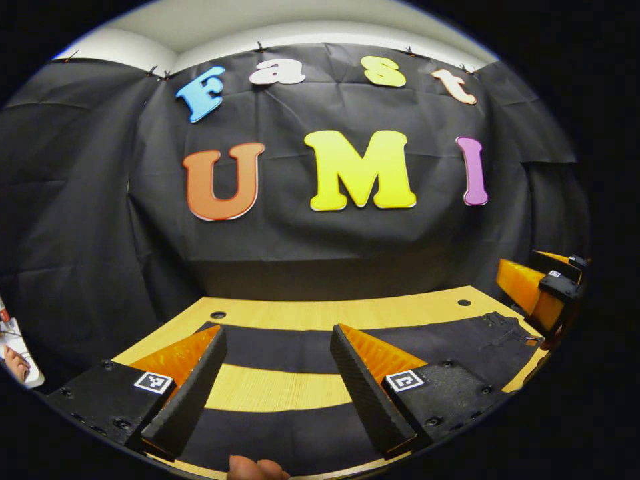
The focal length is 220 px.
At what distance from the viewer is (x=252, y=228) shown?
26.04 inches

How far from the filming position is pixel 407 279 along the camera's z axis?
71.2 centimetres

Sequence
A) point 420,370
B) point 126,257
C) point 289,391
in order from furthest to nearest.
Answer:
point 126,257, point 289,391, point 420,370

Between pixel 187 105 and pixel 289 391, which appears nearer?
pixel 289 391

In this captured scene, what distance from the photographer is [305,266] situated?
0.686 metres

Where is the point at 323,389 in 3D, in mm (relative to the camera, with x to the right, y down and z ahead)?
(22, 310, 302)

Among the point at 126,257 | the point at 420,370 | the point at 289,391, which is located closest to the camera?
the point at 420,370

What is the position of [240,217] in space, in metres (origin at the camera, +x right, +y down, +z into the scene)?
(-0.257, -0.087, 0.655)

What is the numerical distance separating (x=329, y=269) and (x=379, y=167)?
421 millimetres

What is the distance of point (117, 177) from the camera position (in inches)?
20.99

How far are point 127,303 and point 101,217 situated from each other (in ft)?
1.302

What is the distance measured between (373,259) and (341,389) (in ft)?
1.570

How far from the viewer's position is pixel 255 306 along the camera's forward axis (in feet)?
2.341

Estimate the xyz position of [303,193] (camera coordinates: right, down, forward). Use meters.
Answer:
(-0.051, -0.168, 0.664)

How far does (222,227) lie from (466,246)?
85.4 centimetres

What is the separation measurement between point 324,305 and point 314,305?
1.43 inches

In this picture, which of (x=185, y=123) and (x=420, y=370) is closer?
(x=420, y=370)

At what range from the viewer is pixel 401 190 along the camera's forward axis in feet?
2.180

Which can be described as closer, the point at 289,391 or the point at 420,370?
the point at 420,370

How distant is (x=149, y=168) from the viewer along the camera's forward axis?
593 mm

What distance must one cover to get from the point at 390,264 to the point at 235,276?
0.531m

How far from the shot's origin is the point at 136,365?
5.7 centimetres

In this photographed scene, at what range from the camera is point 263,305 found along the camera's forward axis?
2.338 feet
